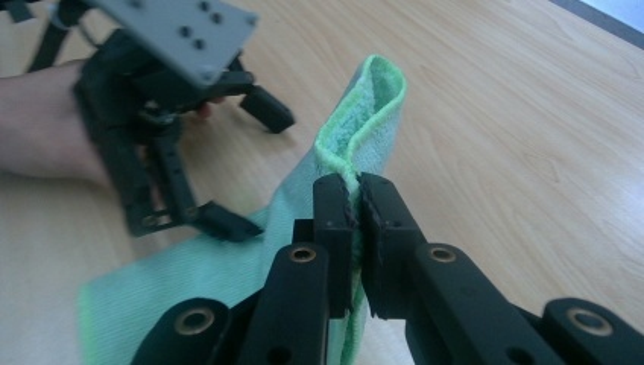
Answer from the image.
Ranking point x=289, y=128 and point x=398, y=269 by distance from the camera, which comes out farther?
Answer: Point x=289, y=128 sits farther back.
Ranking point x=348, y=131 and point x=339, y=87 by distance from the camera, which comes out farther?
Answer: Point x=339, y=87 sits farther back.
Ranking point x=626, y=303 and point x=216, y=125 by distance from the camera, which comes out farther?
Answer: Point x=216, y=125 sits farther back.
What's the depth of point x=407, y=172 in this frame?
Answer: Approximately 253 mm.
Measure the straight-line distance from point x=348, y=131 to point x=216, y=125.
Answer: Close to 167 mm.
